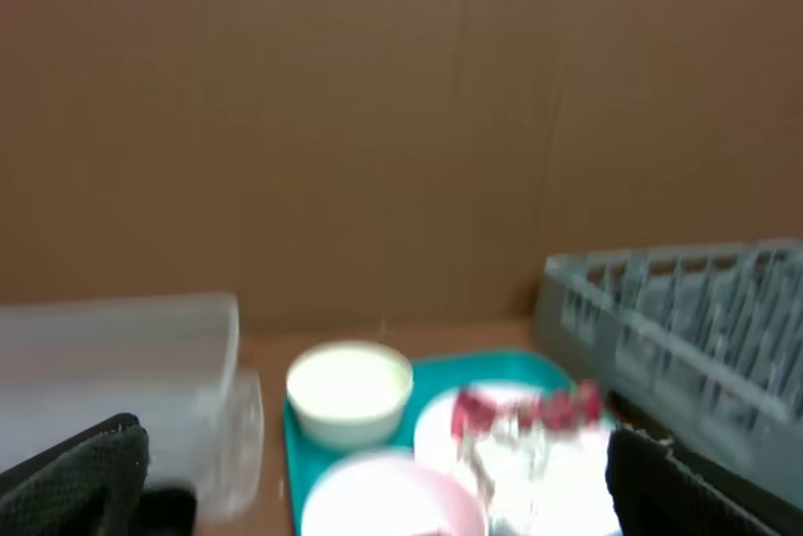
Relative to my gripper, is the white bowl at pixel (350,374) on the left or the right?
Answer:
Left.
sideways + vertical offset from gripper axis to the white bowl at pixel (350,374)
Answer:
Left 3.0 centimeters and down 23.9 centimeters.
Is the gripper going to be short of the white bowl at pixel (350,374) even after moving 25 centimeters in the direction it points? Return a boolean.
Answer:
True
